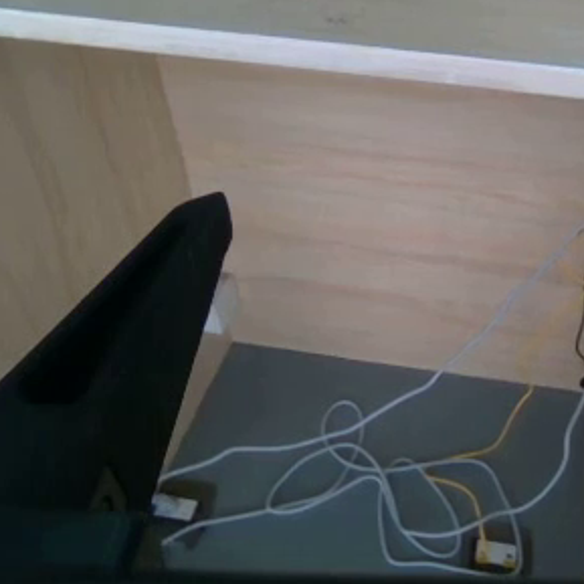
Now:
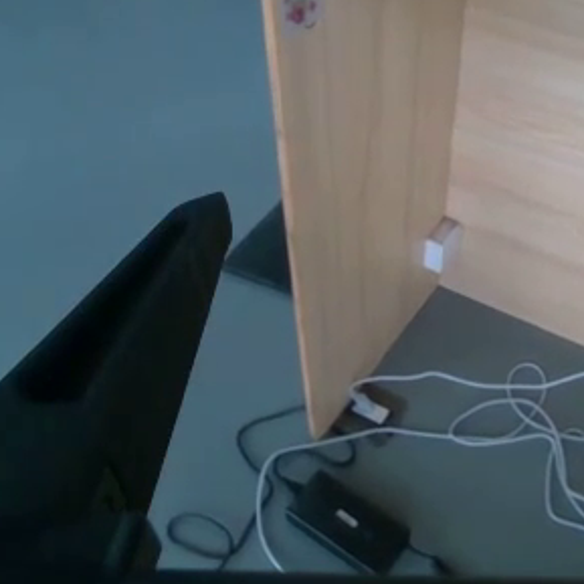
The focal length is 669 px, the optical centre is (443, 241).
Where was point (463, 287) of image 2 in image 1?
[256, 338]
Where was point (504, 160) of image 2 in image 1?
[251, 203]
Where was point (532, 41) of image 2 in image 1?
[235, 74]
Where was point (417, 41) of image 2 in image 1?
[88, 104]
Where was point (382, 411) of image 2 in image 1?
[190, 504]
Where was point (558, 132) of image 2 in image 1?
[296, 163]
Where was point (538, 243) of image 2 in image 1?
[316, 278]
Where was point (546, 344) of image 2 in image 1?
[356, 375]
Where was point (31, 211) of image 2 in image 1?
out of view
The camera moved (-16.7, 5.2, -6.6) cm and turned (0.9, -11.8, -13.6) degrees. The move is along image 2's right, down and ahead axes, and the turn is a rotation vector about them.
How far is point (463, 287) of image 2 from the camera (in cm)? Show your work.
Match in image 1: (256, 338)
Lens distortion: small
Corrected for the turn = (256, 338) rotated by (-0.9, 11.8, 13.6) degrees = (379, 316)
Shift in x = 379 − 463 = -84 px
Pixels from centre = 379 − 443 = -64 px
Depth = (focal length × move right − pixels from centre × move ahead) / shift = (669 × (-16.7) − (-64) × (-6.6)) / (-84) = (-11172.3 − 422.4) / (-84) = -11594.7 / (-84) = 138.0 cm
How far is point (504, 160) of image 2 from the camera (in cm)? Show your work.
Match in image 1: (251, 203)
Lens distortion: small
Corrected for the turn = (251, 203) rotated by (-0.9, 11.8, 13.6) degrees = (405, 188)
Shift in x = 405 − 504 = -99 px
Pixels from centre = 405 − 443 = -38 px
Depth = (focal length × move right − pixels from centre × move ahead) / shift = (669 × (-16.7) − (-38) × (-6.6)) / (-99) = (-11172.3 − 250.8) / (-99) = -11423.1 / (-99) = 115.4 cm
